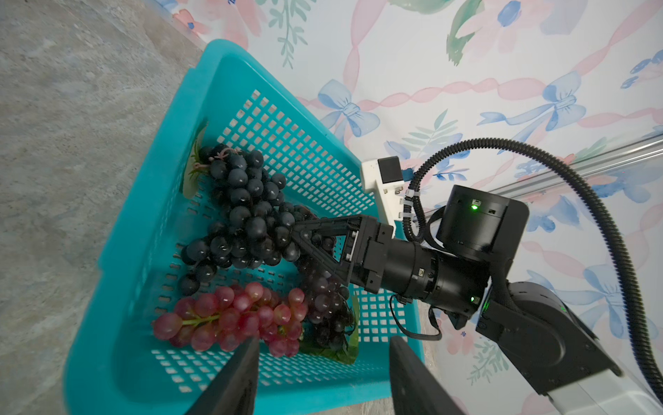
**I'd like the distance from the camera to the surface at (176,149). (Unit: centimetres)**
I'd say 14.2 cm.

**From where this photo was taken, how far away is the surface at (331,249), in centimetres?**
Close to 24.6 cm.

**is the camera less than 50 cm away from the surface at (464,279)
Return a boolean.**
true

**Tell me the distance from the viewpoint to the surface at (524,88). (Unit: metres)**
The surface at (524,88) sits about 0.434 m away.

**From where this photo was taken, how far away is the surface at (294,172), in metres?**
About 0.326 m from the camera.

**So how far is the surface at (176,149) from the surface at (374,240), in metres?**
My estimate is 0.170 m.

